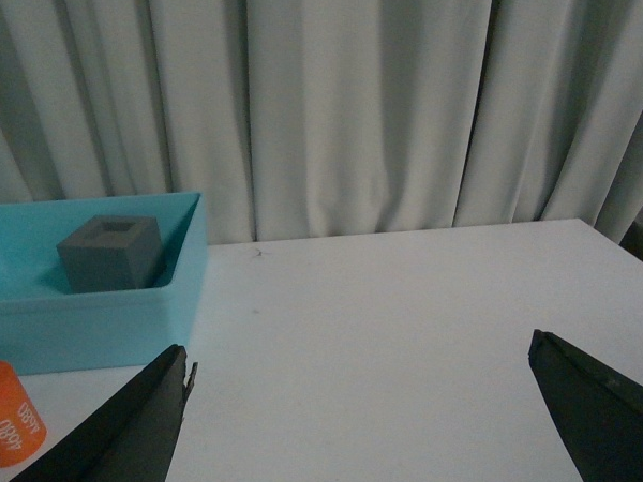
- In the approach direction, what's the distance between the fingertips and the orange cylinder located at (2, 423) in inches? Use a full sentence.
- Along the gripper's pointing direction, the orange cylinder located at (2, 423) lies ahead of the fingertips by 5.9 inches.
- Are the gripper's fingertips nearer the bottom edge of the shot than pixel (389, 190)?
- Yes.
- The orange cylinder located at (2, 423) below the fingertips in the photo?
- Yes.
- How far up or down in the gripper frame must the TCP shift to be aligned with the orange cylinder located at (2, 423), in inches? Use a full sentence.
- For the arm to point straight at the orange cylinder located at (2, 423), its up/down shift in the gripper's own frame is 8.8 inches down.
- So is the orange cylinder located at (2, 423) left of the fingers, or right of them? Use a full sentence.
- Relative to the gripper, the orange cylinder located at (2, 423) is on the left.
